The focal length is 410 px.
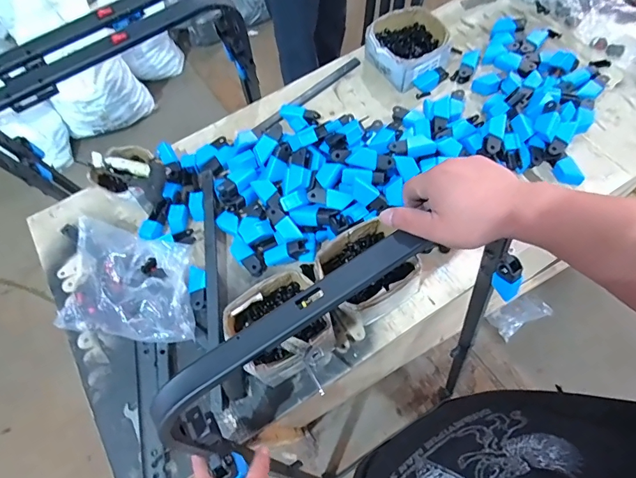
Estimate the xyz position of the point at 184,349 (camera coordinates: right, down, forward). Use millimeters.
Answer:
(-230, 191, 708)

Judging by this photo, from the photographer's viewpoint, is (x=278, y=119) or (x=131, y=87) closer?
(x=278, y=119)

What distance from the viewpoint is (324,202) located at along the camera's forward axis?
74.9cm

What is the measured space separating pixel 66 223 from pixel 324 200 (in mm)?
543

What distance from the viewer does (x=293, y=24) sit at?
1.498 meters

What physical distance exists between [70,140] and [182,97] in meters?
0.589

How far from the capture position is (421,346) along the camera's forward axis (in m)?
1.294

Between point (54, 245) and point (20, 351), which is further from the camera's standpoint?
point (20, 351)

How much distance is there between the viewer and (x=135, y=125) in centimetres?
212.2

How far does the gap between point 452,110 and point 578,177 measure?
0.910 feet

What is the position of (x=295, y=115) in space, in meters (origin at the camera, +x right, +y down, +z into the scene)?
(-0.047, -0.266, 0.885)

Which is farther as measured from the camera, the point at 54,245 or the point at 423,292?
the point at 54,245

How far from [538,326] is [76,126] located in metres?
2.137

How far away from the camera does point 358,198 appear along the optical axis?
744 mm

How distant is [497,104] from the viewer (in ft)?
2.862

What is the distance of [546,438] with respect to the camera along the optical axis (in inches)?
11.40

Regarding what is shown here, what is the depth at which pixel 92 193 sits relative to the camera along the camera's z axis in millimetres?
883

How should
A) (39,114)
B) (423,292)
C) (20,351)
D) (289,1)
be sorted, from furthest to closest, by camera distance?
(39,114)
(20,351)
(289,1)
(423,292)

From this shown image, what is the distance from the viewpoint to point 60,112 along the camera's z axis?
1914 mm

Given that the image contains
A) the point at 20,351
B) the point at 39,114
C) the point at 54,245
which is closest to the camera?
the point at 54,245

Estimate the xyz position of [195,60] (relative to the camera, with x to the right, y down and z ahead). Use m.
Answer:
(-0.702, -1.019, 2.350)

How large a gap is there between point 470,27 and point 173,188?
0.848 m

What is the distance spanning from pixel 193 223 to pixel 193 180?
9.6 centimetres
